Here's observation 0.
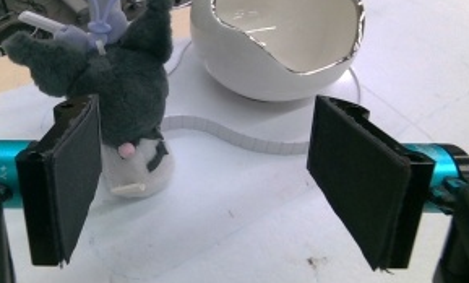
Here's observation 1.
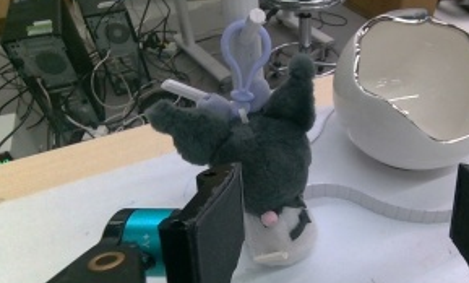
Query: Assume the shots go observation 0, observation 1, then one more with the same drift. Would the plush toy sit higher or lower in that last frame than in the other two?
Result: lower
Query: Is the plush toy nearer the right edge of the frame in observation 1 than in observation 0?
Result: yes
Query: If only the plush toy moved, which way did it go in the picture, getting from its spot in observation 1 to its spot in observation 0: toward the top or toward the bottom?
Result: toward the top
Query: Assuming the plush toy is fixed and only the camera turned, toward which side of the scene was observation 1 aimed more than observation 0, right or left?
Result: left
